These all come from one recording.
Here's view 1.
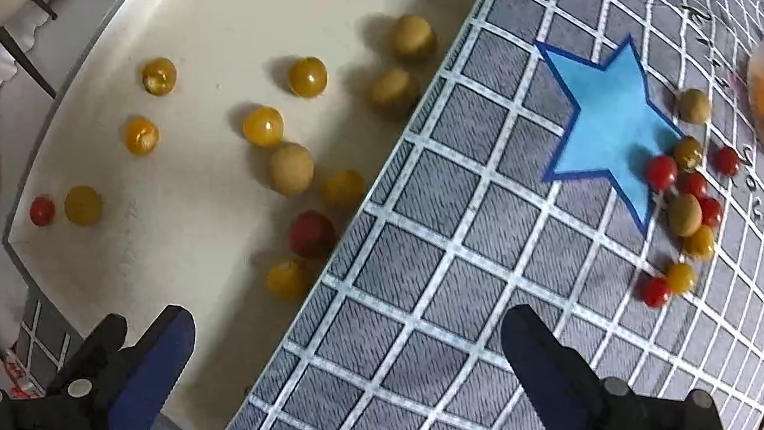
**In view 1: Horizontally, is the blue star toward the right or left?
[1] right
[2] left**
1

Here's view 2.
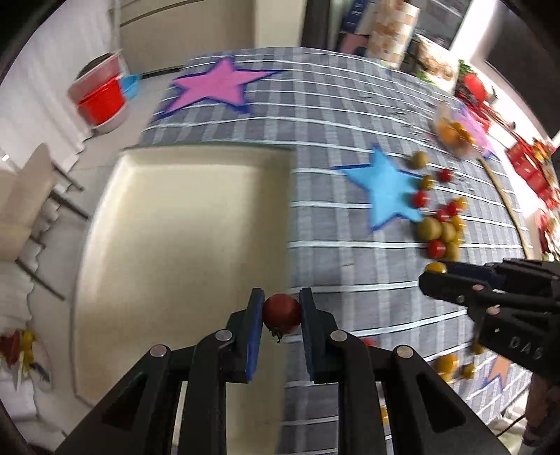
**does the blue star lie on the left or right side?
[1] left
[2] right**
2

